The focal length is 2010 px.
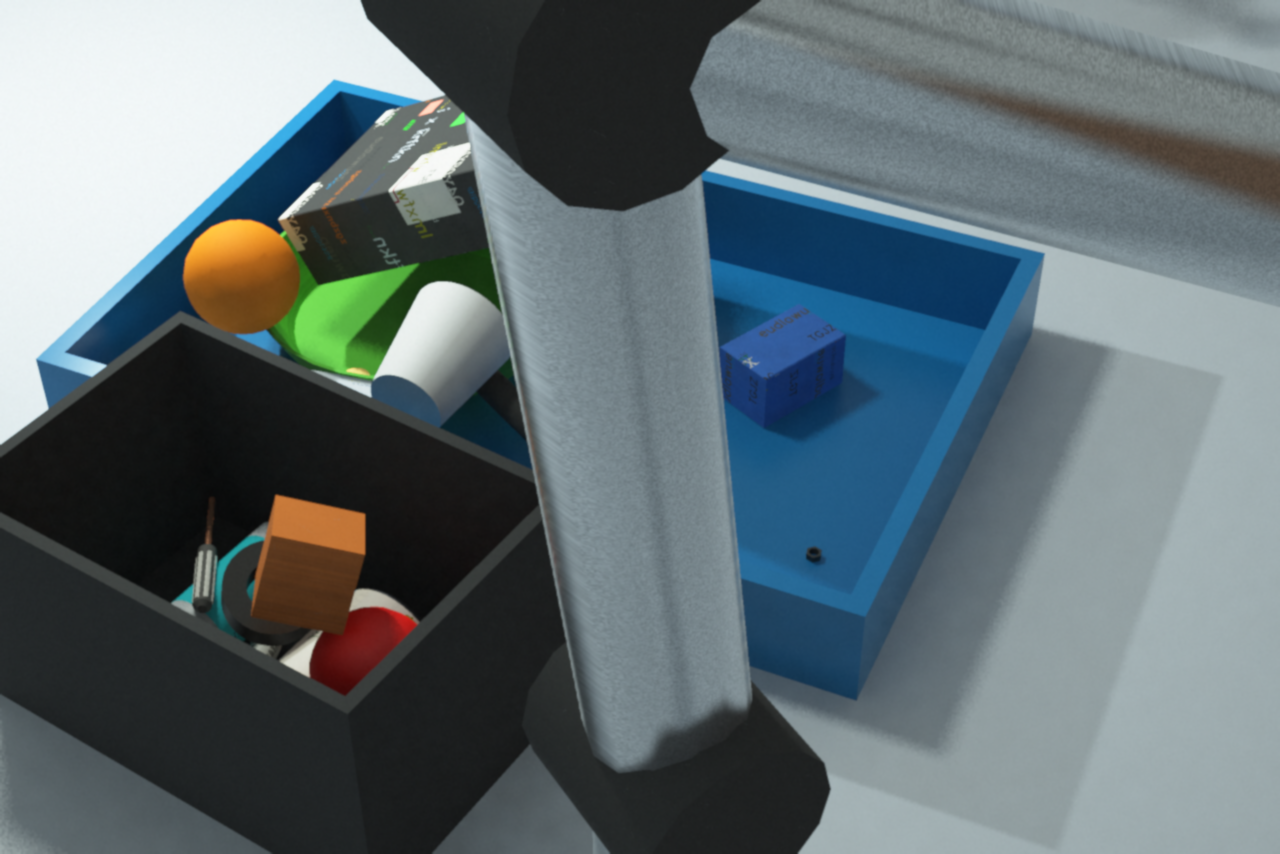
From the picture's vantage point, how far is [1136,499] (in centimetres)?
137.8

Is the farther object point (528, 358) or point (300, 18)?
point (300, 18)

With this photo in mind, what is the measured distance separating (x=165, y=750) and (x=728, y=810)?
1.327ft

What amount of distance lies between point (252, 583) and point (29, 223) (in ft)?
1.724

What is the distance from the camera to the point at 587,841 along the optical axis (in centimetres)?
115.9

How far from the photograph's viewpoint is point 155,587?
131.0 centimetres

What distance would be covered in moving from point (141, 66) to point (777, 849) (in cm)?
113.6

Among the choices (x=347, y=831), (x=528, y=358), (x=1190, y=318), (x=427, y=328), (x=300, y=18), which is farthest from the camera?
(x=300, y=18)

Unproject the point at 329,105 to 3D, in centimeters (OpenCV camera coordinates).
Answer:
(-25.2, -26.1, 162.8)

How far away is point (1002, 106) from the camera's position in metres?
0.650

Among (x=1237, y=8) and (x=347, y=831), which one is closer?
(x=347, y=831)

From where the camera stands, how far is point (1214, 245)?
2.229 ft

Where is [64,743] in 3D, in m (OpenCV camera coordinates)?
(-0.349, 0.192, 1.215)

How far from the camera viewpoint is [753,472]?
1394 millimetres

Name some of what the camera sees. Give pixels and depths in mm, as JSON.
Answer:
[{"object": "cube", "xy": [309, 565], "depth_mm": 1082}, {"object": "screwdriver", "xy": [205, 569], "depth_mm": 1239}]

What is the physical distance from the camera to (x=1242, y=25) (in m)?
1.864

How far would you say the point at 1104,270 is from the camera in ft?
5.172

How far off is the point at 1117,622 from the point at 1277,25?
31.98 inches
